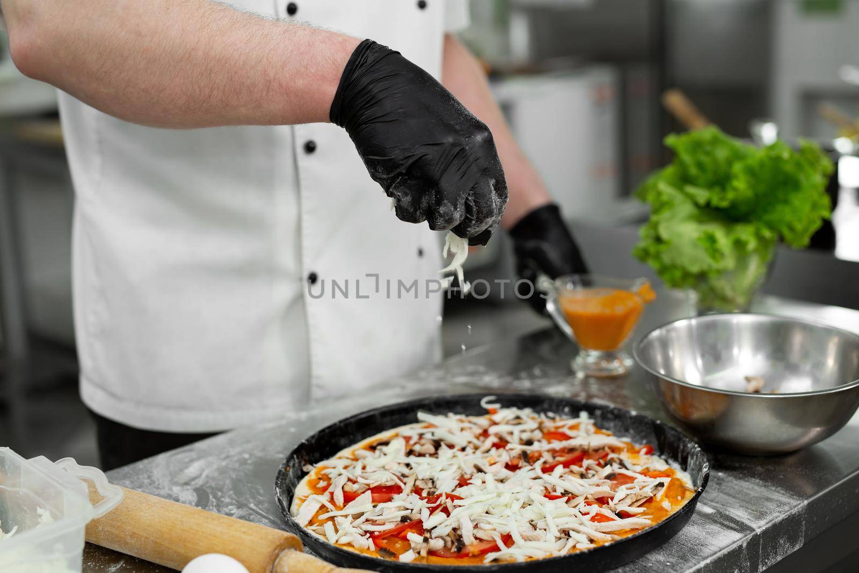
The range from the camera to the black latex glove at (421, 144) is 1016 millimetres.
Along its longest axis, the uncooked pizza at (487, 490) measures 304 millimetres.
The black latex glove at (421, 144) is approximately 89 millimetres in width.
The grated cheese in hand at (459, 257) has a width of 20 millimetres.
